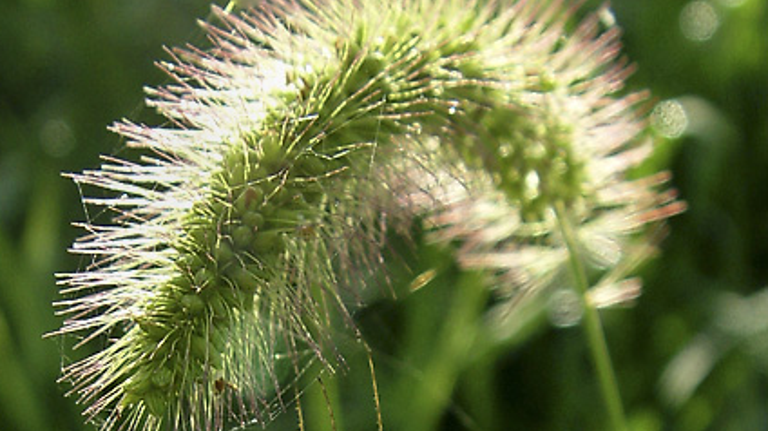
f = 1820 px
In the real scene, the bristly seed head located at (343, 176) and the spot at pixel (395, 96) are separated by 0.9 cm, point to point.
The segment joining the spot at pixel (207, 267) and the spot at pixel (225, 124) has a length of 1.8 cm.
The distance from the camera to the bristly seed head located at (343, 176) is 14.9 cm.
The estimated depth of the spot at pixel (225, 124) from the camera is 15.1 cm.
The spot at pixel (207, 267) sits 13.9 cm from the camera.
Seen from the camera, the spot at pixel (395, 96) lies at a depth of 15.1 cm.
